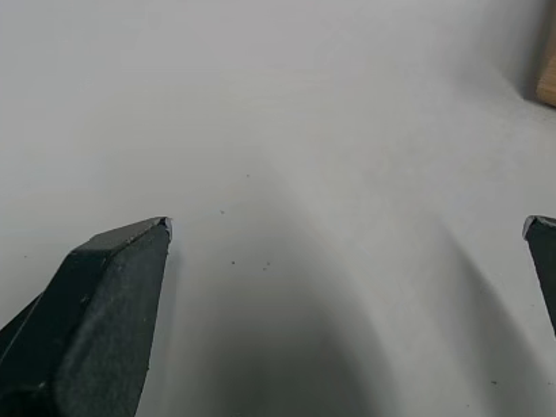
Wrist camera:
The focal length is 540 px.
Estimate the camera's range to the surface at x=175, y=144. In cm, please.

~14.9 centimeters

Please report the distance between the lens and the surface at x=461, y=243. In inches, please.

~5.3 inches

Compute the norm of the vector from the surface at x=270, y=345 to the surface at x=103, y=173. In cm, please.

~6.4 centimeters

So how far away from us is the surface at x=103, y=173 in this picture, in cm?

~13.9 centimeters

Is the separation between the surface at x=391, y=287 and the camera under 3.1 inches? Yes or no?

no

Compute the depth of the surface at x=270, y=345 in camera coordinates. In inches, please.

~4.4 inches

